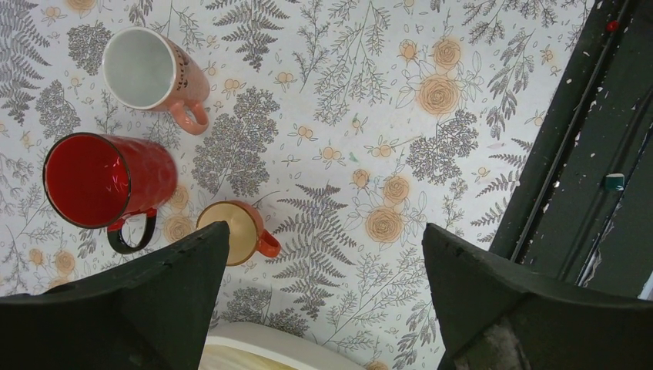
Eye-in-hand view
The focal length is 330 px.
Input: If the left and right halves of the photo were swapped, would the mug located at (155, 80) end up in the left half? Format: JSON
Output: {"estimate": "no"}
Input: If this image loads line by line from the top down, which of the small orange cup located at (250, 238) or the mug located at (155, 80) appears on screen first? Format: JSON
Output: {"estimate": "the mug"}
